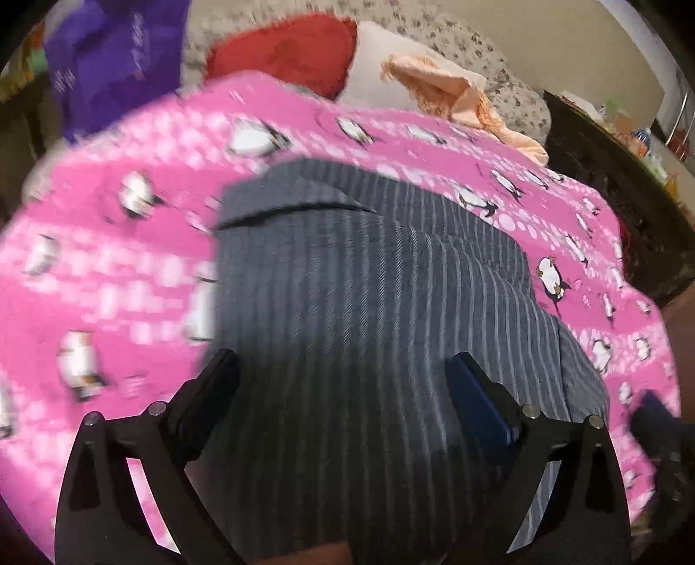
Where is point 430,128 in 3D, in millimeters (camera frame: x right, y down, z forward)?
(125, -223, 325)

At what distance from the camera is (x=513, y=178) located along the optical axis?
28.6cm

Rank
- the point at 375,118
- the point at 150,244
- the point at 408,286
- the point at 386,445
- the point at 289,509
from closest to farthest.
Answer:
the point at 289,509, the point at 386,445, the point at 408,286, the point at 150,244, the point at 375,118

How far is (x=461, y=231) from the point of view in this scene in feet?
0.578

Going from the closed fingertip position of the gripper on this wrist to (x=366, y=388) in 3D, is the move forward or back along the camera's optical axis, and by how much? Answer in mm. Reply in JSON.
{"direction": "back", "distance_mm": 25}

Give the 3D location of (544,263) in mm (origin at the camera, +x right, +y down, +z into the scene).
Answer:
(199, -20, 211)

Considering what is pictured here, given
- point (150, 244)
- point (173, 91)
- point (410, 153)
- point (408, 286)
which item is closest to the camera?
point (408, 286)

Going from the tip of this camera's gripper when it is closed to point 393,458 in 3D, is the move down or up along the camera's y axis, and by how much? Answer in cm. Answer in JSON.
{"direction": "down", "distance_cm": 3.3}

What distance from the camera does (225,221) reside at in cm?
14.2

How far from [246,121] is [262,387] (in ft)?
0.698

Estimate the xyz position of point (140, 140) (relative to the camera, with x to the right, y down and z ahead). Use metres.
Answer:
(-0.193, -0.136, 0.170)

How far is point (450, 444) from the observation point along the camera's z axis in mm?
88

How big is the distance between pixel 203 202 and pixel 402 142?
0.215 meters

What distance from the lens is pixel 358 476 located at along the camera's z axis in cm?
8.2

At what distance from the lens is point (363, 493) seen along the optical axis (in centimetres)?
7.6

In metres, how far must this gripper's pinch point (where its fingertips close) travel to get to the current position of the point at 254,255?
0.068

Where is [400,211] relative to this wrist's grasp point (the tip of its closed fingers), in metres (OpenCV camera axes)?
(0.038, -0.083, 0.041)

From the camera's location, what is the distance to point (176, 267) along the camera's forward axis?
0.151 metres

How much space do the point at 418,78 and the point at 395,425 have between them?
0.680 metres

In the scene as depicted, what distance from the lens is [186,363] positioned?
12.7 centimetres

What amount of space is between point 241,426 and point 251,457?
0.014m

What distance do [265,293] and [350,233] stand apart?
0.168 ft

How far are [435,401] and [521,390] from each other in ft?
0.181

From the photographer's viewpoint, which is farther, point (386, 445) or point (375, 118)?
point (375, 118)

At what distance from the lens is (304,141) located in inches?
7.78

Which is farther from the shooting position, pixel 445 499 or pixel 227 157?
pixel 227 157

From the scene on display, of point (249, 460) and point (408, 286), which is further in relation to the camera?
point (408, 286)
